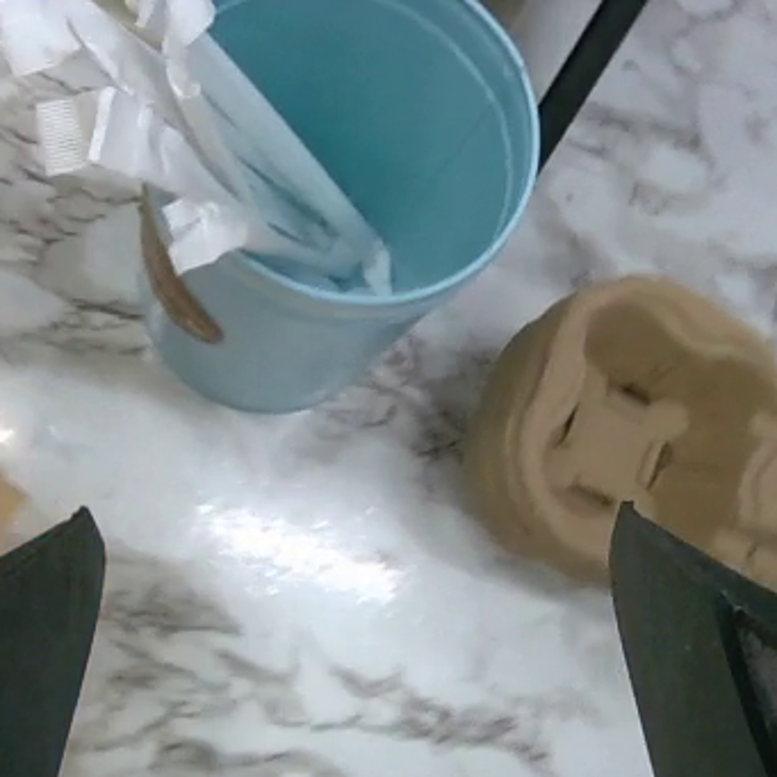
Suppose the picture is reflected across a vertical line. Would the tan moulded cup carrier at (734, 461) then sit to the left or right of the light-blue cup at (418, 160)?
Answer: Left
Suppose a coordinate system puts the light-blue cup at (418, 160) at a higher x than the tan moulded cup carrier at (734, 461). Toward which image side, right or left, does x increase?
Answer: Left
